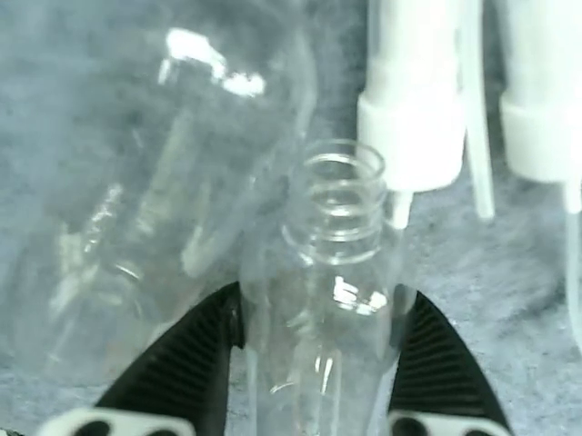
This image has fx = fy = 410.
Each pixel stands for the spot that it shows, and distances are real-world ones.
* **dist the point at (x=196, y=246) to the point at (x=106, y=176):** 3 cm
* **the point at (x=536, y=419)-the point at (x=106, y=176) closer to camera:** the point at (x=106, y=176)
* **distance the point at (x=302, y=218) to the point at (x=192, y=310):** 4 cm
